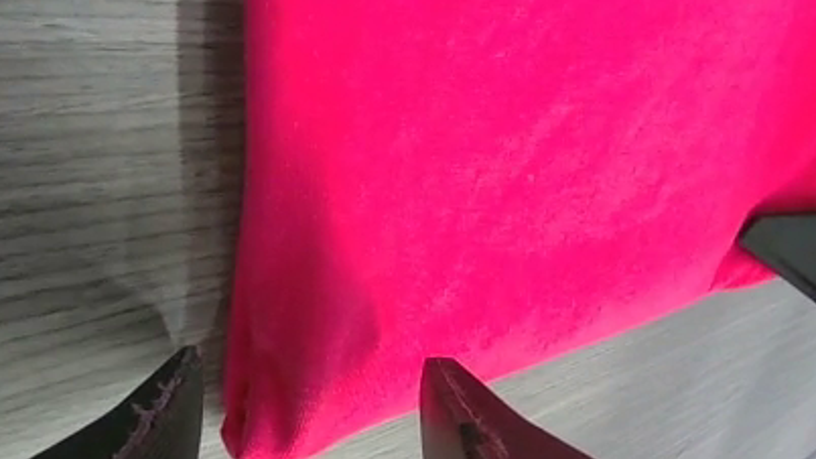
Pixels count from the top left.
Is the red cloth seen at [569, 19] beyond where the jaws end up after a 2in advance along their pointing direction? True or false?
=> True
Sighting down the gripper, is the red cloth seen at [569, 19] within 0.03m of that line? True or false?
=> False
